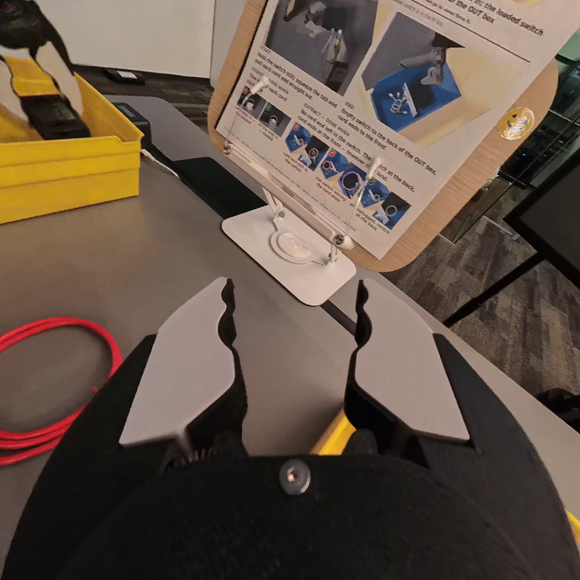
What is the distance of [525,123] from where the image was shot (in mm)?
222

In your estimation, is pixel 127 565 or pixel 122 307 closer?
pixel 127 565

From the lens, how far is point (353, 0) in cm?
26.5

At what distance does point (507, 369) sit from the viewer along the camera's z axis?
5.070 ft

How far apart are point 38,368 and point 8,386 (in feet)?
0.07

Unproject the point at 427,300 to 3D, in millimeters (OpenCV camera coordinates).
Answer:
(935, 73, 1749)

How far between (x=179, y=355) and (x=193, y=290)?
299mm

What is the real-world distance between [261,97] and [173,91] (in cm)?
305.5

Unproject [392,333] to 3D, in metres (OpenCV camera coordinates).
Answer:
(0.036, 0.015, 0.089)

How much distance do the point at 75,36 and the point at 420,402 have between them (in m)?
3.27

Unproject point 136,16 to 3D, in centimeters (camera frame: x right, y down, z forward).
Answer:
(-127.6, -228.0, 227.6)

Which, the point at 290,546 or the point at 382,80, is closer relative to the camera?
the point at 290,546

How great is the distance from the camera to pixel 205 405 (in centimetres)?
6.8

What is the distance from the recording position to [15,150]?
29.0 centimetres

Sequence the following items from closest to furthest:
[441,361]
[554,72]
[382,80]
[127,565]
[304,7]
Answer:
[127,565]
[441,361]
[554,72]
[382,80]
[304,7]

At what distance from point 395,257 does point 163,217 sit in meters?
0.36

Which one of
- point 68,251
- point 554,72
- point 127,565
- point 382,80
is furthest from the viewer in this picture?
point 68,251

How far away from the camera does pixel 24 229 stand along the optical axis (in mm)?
345

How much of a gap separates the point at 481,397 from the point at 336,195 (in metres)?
0.28

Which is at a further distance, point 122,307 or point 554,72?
point 122,307

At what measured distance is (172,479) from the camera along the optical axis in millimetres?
50

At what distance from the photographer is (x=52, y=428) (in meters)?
0.22

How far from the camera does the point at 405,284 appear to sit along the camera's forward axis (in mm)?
1782
